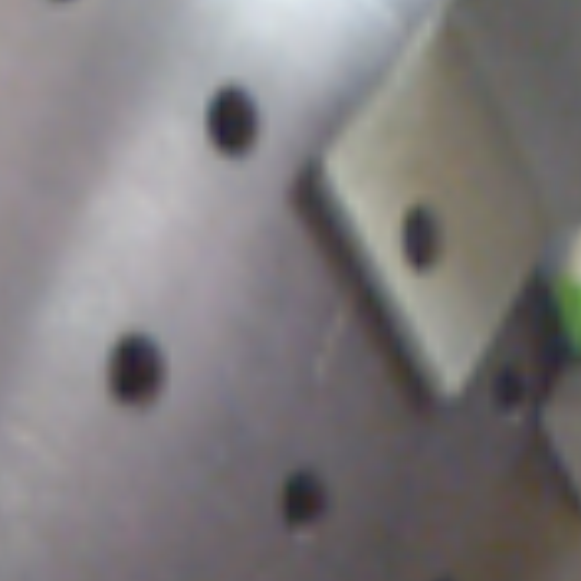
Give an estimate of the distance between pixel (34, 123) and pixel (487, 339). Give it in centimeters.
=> ~6.1 centimeters
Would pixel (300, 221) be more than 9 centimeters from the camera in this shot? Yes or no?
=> yes
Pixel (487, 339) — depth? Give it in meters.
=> ~0.133 meters
